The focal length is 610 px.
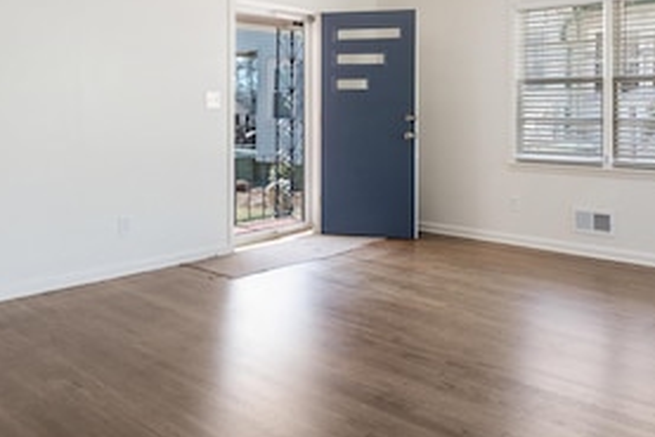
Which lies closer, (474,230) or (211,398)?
(211,398)

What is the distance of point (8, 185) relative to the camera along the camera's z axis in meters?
4.69

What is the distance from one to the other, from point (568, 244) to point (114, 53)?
400 cm

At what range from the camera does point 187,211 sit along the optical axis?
5.55 meters

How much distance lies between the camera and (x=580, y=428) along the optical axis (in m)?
2.43

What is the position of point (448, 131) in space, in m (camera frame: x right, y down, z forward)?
(1.25, -0.89, 6.07)

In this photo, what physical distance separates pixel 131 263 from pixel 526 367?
334 cm

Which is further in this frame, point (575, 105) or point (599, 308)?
point (575, 105)

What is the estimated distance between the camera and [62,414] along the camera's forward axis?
3.02 m

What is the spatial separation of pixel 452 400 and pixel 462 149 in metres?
3.62

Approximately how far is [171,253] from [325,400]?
2.93 m

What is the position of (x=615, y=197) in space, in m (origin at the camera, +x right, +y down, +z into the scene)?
(2.43, -0.16, 4.79)

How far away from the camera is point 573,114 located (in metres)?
5.04

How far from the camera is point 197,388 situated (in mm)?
3142

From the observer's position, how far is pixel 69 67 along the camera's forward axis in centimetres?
478

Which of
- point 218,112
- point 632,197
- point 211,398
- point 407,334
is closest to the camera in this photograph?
point 211,398

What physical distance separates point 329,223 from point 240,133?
2346 mm

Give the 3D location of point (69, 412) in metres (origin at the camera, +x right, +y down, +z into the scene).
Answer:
(-1.02, 0.78, 3.03)

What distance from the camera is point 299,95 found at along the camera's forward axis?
24.0 feet

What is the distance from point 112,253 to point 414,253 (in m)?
2.37

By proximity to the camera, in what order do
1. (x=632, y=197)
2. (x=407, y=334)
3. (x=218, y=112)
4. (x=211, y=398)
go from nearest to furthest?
(x=211, y=398)
(x=407, y=334)
(x=632, y=197)
(x=218, y=112)

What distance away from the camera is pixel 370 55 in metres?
6.01

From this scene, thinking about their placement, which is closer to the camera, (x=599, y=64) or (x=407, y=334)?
(x=407, y=334)
